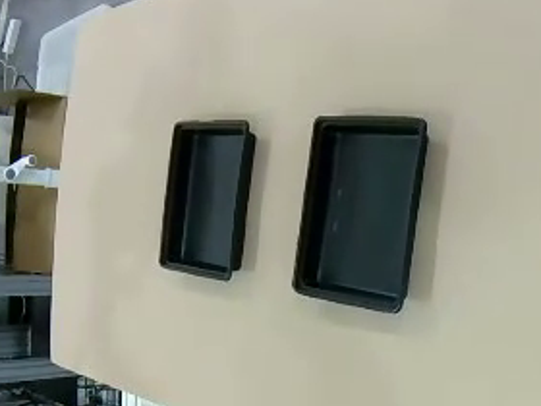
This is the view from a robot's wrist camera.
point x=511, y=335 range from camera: 0.59m
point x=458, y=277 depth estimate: 0.63m
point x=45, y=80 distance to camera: 3.03m
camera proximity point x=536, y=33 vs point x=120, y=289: Point x=536, y=33
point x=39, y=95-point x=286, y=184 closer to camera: Point x=286, y=184
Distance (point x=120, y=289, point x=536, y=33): 0.69m
